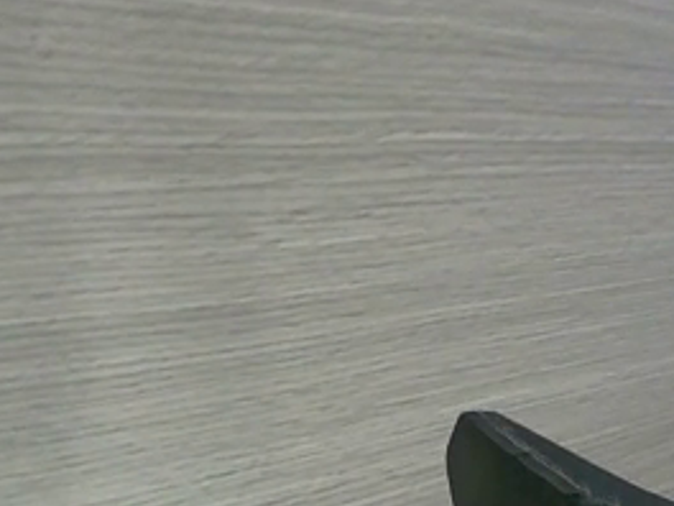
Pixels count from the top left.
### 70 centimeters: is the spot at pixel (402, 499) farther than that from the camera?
no

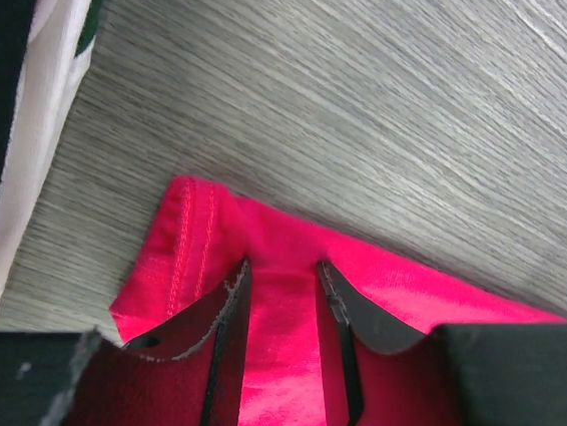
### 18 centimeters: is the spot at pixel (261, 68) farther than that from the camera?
no

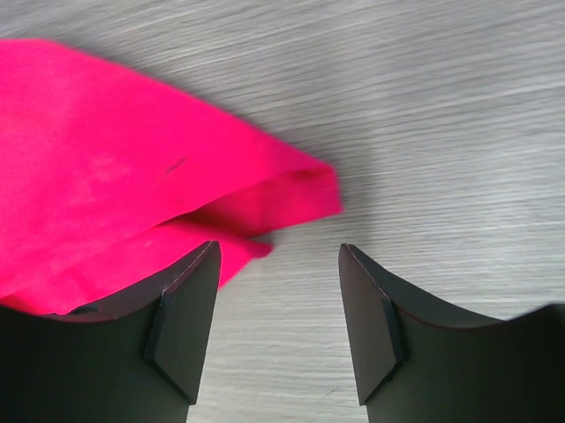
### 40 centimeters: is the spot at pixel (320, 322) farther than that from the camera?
no

